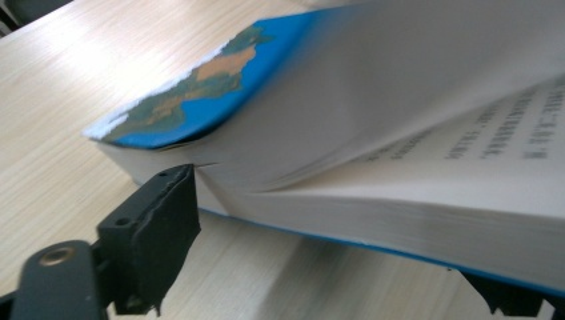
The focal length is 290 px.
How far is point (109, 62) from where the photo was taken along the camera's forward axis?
29.3cm

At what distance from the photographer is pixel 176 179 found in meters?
0.08

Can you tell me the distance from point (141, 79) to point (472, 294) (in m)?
0.30

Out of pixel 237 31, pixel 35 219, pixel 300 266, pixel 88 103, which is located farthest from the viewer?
pixel 237 31

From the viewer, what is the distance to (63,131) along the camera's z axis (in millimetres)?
240

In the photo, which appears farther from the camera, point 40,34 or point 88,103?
point 40,34

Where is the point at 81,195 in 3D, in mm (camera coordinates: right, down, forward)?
(-140, 25, 201)

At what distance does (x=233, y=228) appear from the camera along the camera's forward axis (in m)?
0.18

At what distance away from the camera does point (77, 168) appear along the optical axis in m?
0.21

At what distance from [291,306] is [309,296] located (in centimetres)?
1.1

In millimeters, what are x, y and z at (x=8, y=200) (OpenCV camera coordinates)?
(-195, 29, 204)

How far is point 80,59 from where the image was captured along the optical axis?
302 millimetres

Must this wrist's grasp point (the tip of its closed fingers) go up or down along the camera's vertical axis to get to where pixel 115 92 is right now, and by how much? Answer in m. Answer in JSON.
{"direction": "up", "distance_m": 0.069}

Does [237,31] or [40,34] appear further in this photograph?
[40,34]

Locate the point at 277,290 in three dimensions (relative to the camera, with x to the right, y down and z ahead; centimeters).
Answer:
(-0.3, 7.0, 15.5)

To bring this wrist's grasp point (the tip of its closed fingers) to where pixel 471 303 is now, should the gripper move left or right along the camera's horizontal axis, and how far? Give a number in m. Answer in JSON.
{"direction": "right", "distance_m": 0.084}

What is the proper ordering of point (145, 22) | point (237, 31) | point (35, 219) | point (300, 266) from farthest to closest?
point (145, 22) > point (237, 31) > point (35, 219) > point (300, 266)

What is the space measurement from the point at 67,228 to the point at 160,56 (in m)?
0.18

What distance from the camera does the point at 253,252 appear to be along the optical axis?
168mm

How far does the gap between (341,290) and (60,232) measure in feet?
0.59

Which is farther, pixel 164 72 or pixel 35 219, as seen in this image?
pixel 164 72

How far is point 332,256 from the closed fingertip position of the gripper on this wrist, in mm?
70

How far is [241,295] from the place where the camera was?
0.15 m

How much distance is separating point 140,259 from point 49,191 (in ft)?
0.64

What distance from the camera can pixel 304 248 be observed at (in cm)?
16.6

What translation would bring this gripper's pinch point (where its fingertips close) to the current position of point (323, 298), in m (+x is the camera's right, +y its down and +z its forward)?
(0.012, 0.065, 0.037)

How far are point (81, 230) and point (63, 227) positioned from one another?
0.01 meters
